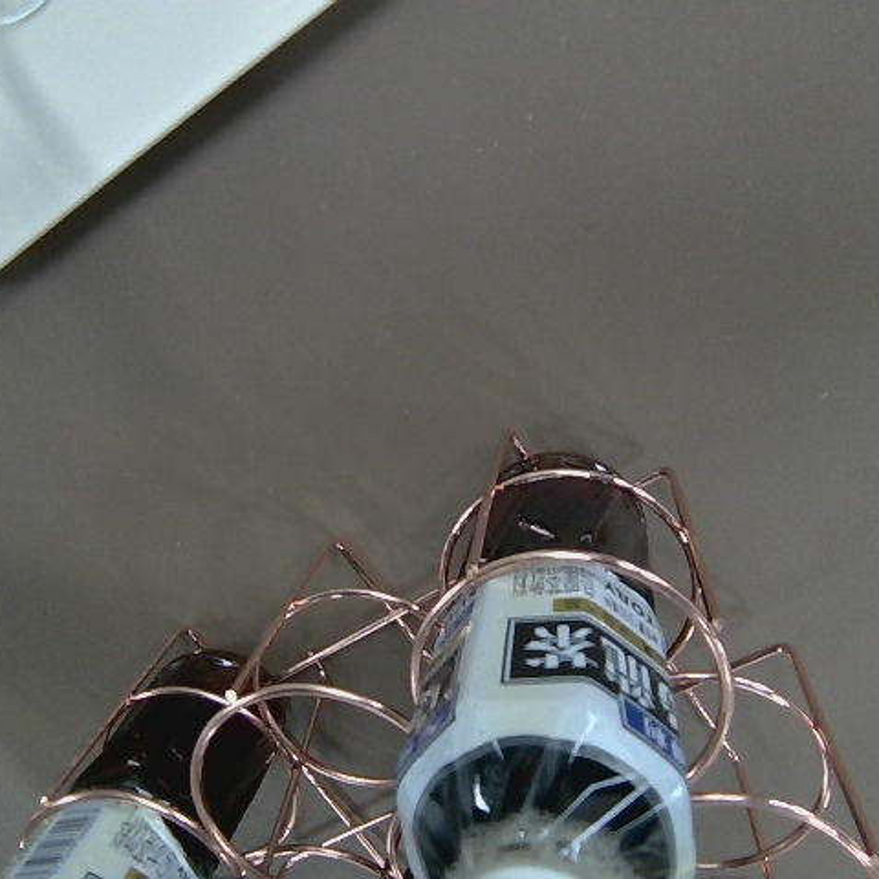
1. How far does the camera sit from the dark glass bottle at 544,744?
16.7 centimetres
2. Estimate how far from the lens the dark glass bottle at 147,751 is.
31.4 centimetres
